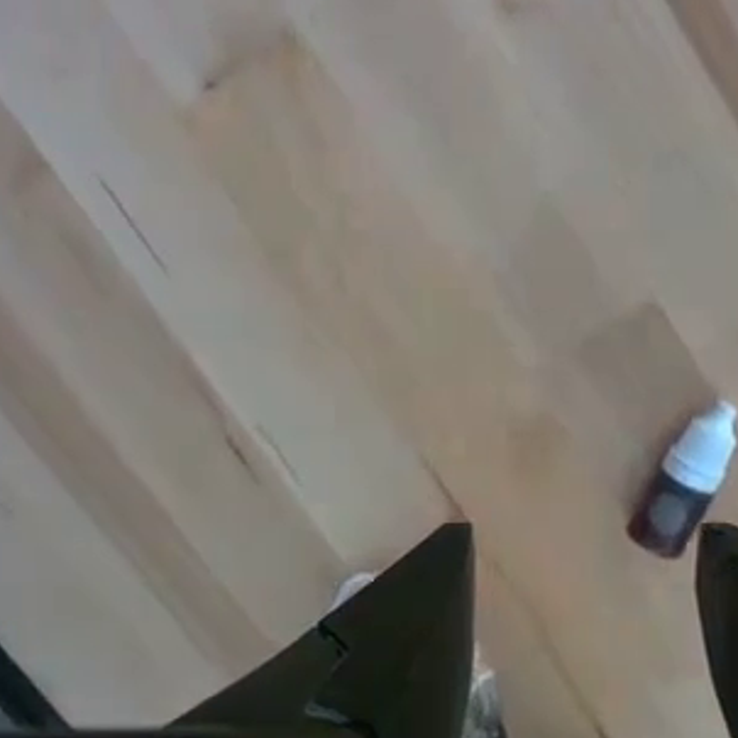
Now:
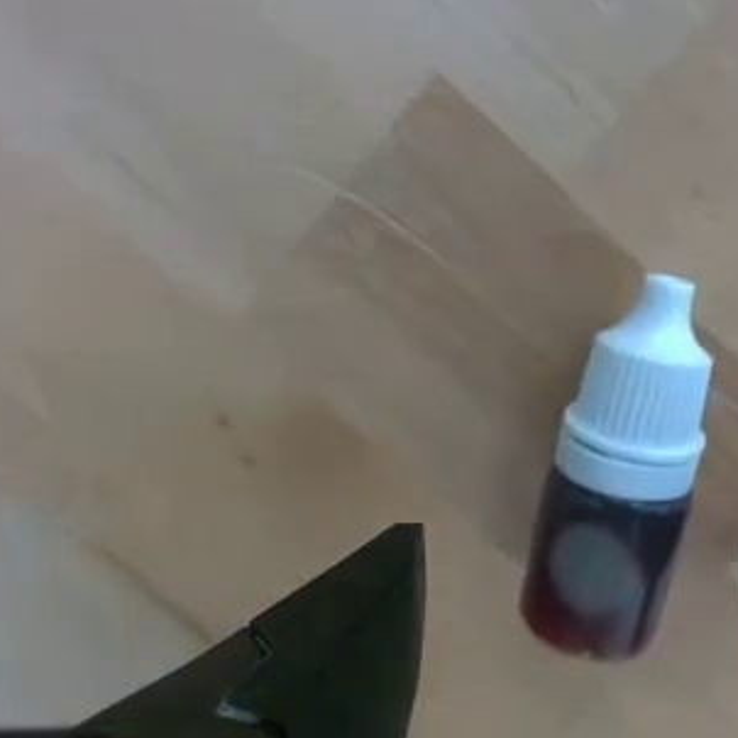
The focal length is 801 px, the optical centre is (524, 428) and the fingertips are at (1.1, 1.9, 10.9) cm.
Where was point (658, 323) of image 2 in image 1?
[719, 421]
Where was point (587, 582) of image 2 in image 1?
[664, 520]
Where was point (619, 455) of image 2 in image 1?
[691, 469]
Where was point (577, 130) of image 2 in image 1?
[705, 334]
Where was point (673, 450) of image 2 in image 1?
[713, 473]
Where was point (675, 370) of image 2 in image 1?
[721, 441]
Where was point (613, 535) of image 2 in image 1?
[679, 501]
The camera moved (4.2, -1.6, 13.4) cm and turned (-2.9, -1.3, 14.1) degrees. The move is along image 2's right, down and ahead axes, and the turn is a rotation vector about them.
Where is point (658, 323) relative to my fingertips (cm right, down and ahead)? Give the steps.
In image 1: (719, 421)
Lens distortion: small
Without the rotation = (719, 421) rotated by (2.9, 1.3, -14.1) degrees = (726, 331)
Shift in x = 726 - 658 = 68 px
Pixels from centre = 726 - 524 = 202 px
Depth = (focal length · move right - pixels from centre · move ahead) / shift = (801 · 4.2 - 202 · 13.4) / 68 = (3364.2 - 2706.8) / 68 = 657.4 / 68 = 9.7 cm
Right of the camera = (x - centre x) · depth / focal length = (658 - 524) · 9.7 / 801 = 1.6 cm
Down from the camera = (y - centre y) · depth / focal length = (323 - 428) · 9.7 / 801 = -1.3 cm
Offset = (right, down, depth) - fingertips = (1.6, -1.3, 9.7) - (1.1, 1.9, 10.9) = (0.5, -3.2, -1.2) cm
Between the fingers? no
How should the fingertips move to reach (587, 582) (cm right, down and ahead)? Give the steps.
In image 1: (664, 520)
Lens distortion: small
Without the rotation = (664, 520) rotated by (2.9, 1.3, -14.1) degrees = (695, 441)
Shift in y = 441 - 582 = -141 px
Pixels from centre = 441 - 428 = 13 px
Depth = (focal length · move down - pixels from centre · move ahead) / shift = (801 · (-1.6) - 13 · 13.4) / (-141) = (-1281.6 - 174.2) / (-141) = -1455.8 / (-141) = 10.3 cm
Right of the camera = (x - centre x) · depth / focal length = (587 - 524) · 10.3 / 801 = 0.8 cm
Down from the camera = (y - centre y) · depth / focal length = (582 - 428) · 10.3 / 801 = 2.0 cm
Offset = (right, down, depth) - fingertips = (0.8, 2.0, 10.3) - (1.1, 1.9, 10.9) = (-0.3, 0.1, -0.6) cm
Between the fingers? yes
